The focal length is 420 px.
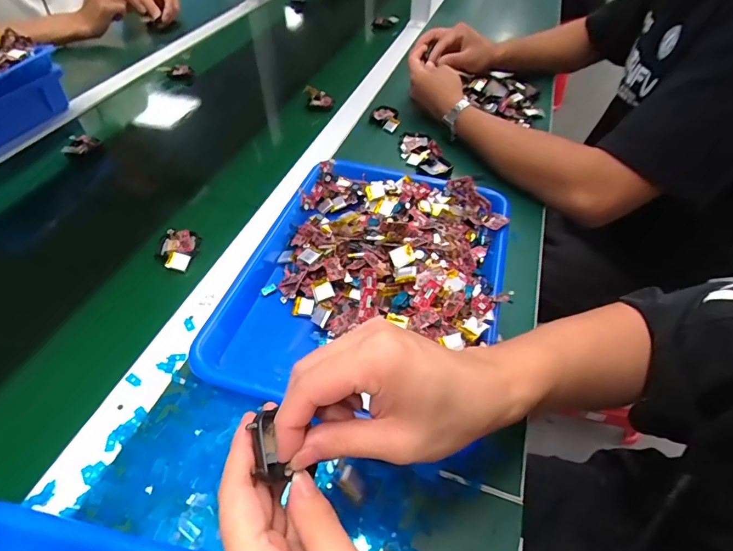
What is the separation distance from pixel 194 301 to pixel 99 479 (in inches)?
6.80

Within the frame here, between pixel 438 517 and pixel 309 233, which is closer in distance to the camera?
pixel 438 517

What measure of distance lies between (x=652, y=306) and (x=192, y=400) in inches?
15.13

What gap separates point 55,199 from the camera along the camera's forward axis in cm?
64.0

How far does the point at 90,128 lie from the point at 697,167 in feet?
4.205

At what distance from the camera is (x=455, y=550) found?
29.4 centimetres

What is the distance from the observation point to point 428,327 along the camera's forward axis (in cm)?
36.2

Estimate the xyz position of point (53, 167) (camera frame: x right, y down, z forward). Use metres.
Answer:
(-0.439, -0.152, 0.590)

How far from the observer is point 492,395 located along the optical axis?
239 mm

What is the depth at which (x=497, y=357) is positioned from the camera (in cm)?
27.3

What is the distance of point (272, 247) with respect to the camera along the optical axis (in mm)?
468

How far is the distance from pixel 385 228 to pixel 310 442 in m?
0.237

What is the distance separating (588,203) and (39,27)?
103.5 centimetres

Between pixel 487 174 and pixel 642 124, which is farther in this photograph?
pixel 487 174

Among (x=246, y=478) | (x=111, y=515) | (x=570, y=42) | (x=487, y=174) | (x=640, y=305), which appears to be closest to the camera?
(x=246, y=478)

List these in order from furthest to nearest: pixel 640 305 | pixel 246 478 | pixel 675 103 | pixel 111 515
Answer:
pixel 675 103 → pixel 640 305 → pixel 111 515 → pixel 246 478

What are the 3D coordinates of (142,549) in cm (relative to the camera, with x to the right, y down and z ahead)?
(-14.0, 17.1, 26.4)

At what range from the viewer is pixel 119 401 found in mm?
354

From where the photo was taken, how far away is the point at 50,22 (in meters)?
0.828

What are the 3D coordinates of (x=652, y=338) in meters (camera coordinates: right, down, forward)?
(0.217, 0.048, 0.324)

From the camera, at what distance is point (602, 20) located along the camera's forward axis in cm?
68.5

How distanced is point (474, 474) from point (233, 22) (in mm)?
1195
